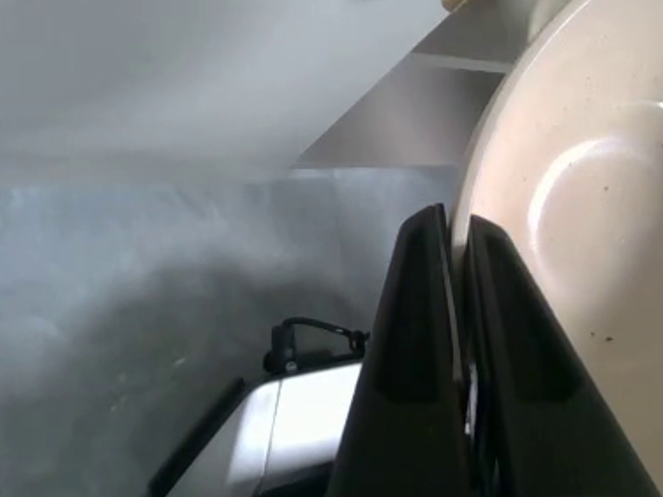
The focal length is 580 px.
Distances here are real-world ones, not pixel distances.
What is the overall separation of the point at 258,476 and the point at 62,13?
1.271ft

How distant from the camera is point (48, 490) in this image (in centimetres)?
66.7

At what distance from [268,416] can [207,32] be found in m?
0.330

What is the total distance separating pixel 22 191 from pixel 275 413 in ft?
1.225

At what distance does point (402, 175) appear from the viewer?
0.835 m

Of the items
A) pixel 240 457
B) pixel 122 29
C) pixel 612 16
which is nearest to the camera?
pixel 612 16

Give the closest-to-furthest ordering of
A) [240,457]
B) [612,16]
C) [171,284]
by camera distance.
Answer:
[612,16], [240,457], [171,284]

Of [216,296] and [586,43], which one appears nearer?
[586,43]

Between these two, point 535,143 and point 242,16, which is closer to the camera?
point 535,143

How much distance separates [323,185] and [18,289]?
14.64 inches

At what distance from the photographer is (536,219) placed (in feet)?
0.508

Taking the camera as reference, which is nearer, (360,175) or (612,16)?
(612,16)

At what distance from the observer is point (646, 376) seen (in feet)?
0.506

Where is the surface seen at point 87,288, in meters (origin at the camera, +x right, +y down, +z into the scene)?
(-0.269, 0.045, 0.679)

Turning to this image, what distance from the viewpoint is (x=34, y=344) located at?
0.659m

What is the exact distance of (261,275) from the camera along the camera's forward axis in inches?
29.82

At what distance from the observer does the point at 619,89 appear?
0.140m

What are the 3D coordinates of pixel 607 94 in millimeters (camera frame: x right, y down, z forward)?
(72, -41, 141)

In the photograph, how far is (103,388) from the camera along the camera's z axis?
68.5 cm

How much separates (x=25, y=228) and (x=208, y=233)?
191 mm

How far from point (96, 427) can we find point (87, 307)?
13.7 centimetres

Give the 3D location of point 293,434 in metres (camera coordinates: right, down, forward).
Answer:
(-0.033, 0.170, 0.527)

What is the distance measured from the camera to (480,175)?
10.8 centimetres
